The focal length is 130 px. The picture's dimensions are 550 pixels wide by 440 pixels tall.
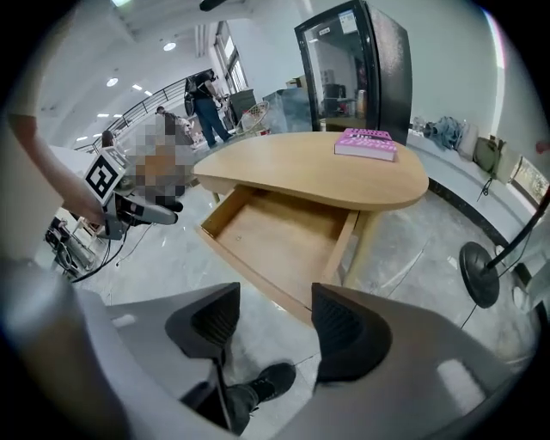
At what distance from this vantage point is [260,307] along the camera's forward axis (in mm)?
498

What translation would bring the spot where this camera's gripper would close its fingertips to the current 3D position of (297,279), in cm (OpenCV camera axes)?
(5.3, 6.4, 13.5)

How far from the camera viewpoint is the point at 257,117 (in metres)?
1.60

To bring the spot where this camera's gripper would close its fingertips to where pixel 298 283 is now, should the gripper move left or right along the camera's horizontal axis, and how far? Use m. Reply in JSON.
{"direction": "right", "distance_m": 0.054}

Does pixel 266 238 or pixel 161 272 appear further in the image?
pixel 161 272

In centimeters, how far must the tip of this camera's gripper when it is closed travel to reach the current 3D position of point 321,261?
17.7

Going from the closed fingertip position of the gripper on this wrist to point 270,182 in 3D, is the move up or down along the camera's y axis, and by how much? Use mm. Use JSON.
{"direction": "up", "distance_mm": 136}

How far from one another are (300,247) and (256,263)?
10.7cm

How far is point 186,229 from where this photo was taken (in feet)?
3.29

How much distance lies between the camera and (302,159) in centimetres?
33.2

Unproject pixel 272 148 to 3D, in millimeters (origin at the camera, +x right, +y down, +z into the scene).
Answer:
(-7, -288, 474)

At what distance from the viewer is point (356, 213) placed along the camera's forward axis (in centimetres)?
21.3

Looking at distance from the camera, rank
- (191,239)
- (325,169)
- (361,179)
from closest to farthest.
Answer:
1. (361,179)
2. (325,169)
3. (191,239)

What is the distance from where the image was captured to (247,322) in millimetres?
460

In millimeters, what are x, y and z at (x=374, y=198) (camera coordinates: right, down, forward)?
(158, -36, 175)

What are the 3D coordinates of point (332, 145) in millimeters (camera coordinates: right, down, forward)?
(189, -247, 371)

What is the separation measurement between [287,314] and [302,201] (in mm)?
448

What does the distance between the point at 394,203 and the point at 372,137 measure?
0.967 feet

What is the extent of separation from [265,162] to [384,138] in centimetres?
37.9

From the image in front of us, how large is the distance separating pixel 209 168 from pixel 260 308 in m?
0.64

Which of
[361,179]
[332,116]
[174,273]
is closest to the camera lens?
[361,179]

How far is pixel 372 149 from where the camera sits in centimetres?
25.0

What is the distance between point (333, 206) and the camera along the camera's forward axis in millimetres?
318

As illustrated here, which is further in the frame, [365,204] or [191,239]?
[191,239]

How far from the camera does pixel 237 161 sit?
1.511ft

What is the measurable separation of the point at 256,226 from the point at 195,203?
1278 millimetres

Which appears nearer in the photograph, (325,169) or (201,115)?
(325,169)
